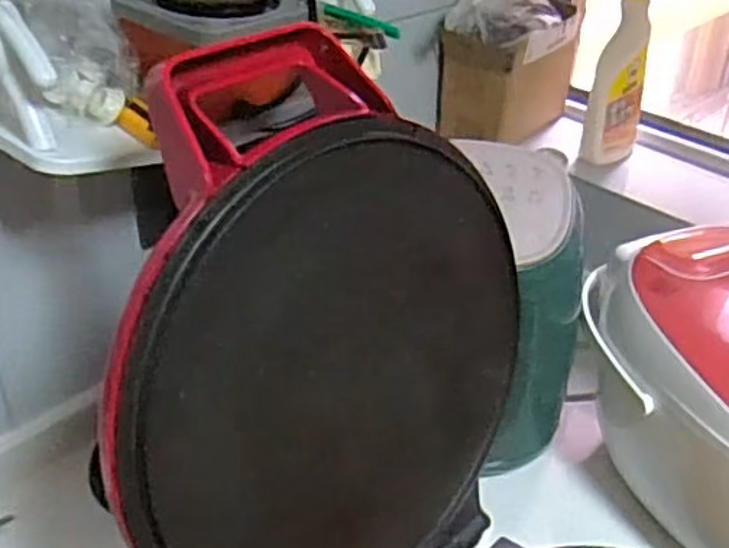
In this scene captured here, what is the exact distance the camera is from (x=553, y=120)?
1119mm

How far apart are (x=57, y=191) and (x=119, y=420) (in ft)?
2.700

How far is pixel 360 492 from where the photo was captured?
1.973 ft

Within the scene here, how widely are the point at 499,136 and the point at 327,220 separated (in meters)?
0.558

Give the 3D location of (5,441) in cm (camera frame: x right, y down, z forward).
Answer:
(-31.9, 14.9, 80.3)

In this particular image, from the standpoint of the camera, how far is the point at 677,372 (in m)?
0.659

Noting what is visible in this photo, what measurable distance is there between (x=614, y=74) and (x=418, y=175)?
51.9 centimetres

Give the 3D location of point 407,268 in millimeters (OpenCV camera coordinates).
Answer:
(32, -4, 594)

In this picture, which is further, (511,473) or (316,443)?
(511,473)

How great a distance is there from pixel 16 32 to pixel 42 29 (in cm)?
10.1

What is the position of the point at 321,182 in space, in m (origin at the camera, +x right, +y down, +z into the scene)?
(-0.026, -0.058, 0.525)

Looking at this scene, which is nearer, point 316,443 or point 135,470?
point 135,470

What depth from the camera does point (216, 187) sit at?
0.465 m

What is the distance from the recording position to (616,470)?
0.810 meters

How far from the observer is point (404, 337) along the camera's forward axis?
608 millimetres

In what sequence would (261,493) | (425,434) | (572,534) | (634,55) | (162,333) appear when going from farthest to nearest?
(634,55) → (572,534) → (425,434) → (261,493) → (162,333)

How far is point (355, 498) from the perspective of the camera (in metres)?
0.598

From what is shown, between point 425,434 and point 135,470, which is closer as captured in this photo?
point 135,470

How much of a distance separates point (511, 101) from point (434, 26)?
13.6 cm

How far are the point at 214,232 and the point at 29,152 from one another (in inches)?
7.45

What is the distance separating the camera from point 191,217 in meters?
0.459

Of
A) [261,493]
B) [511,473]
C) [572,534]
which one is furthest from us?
[511,473]

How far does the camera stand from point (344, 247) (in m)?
0.553
